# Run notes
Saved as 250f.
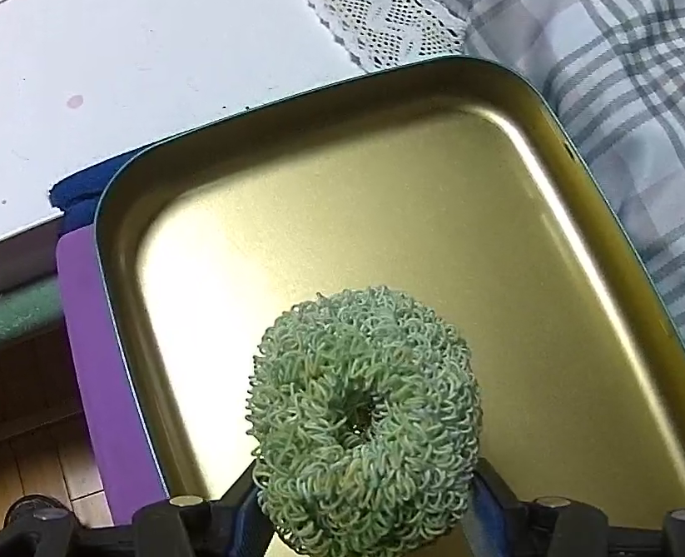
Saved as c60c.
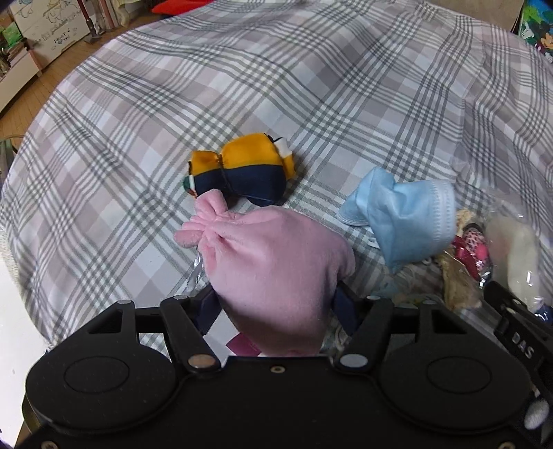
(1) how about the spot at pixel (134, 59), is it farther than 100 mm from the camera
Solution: Yes
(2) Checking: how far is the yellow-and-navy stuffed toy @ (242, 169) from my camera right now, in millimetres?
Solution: Around 196 mm
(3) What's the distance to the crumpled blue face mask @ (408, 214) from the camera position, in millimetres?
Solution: Around 136 mm
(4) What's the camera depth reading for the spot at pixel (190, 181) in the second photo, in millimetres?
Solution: Around 198 mm
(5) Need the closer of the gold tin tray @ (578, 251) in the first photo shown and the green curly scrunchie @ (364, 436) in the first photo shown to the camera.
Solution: The green curly scrunchie
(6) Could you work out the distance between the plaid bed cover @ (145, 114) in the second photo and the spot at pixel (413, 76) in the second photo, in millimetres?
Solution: Around 361 mm
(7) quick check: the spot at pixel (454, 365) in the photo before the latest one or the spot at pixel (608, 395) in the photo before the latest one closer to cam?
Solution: The spot at pixel (454, 365) in the photo before the latest one
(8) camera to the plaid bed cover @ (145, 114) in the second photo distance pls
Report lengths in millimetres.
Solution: Around 240 mm
